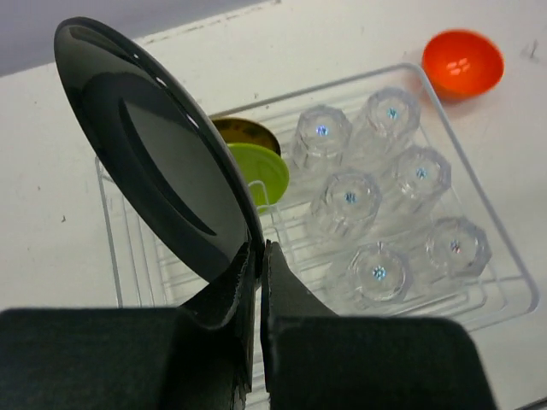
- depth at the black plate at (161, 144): 6.8 inches
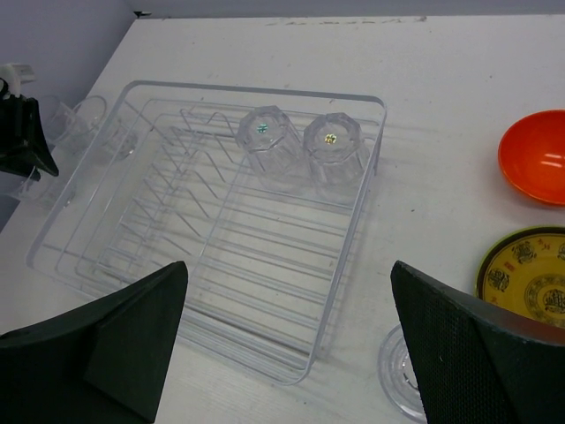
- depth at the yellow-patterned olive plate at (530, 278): 13.9 inches
